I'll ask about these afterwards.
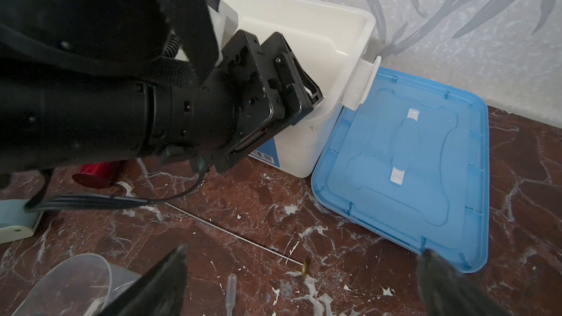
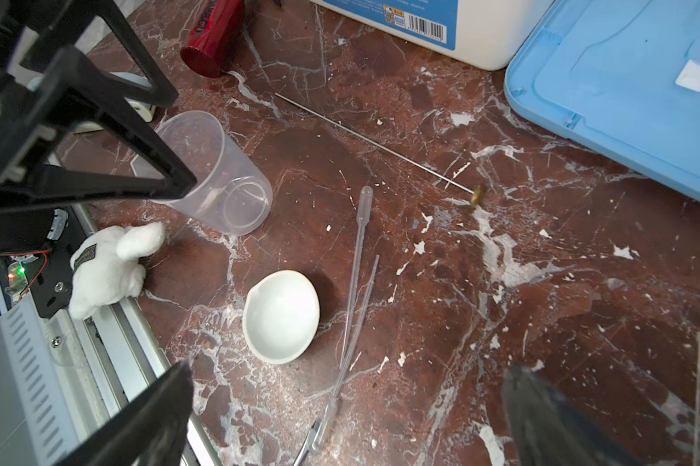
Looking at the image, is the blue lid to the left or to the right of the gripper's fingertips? right
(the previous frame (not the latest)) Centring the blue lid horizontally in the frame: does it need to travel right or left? left
